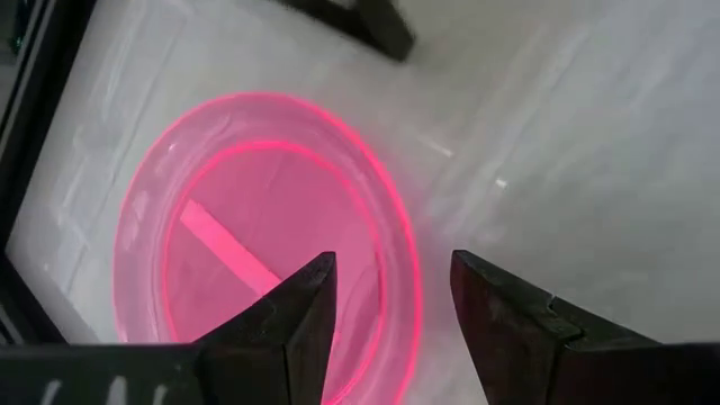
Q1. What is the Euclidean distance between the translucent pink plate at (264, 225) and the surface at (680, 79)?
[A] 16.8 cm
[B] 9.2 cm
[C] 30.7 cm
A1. [A]

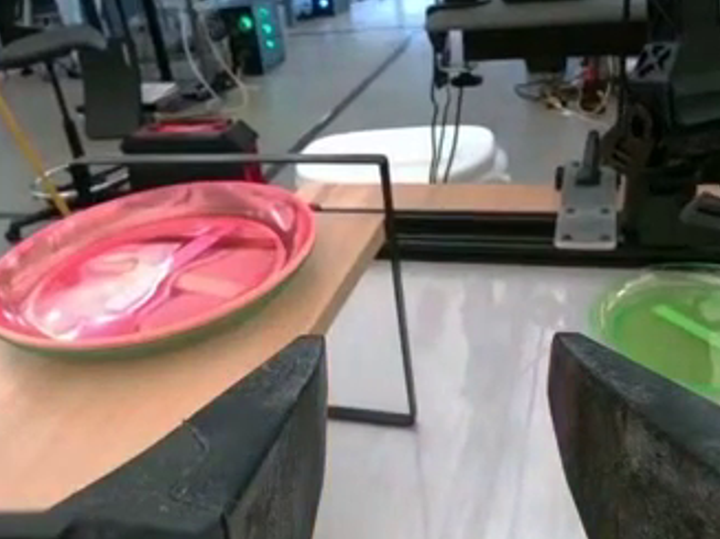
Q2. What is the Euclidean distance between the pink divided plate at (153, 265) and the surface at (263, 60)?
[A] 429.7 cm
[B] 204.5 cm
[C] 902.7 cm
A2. [A]

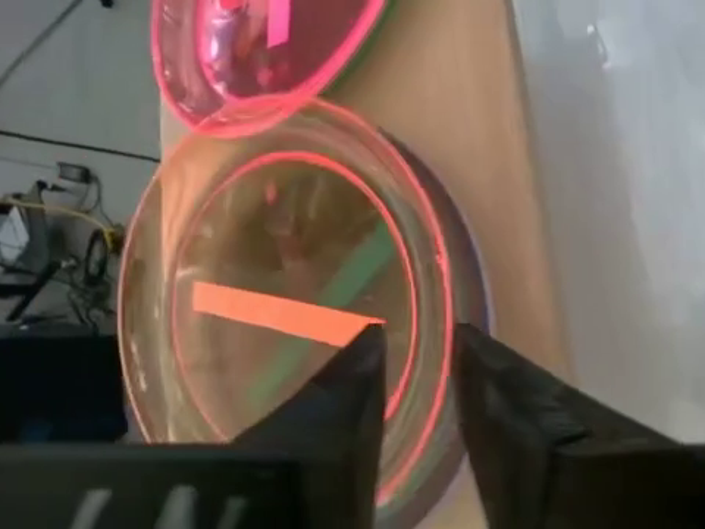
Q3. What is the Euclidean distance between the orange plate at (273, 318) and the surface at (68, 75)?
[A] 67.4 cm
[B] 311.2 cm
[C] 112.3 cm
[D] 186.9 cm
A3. [B]

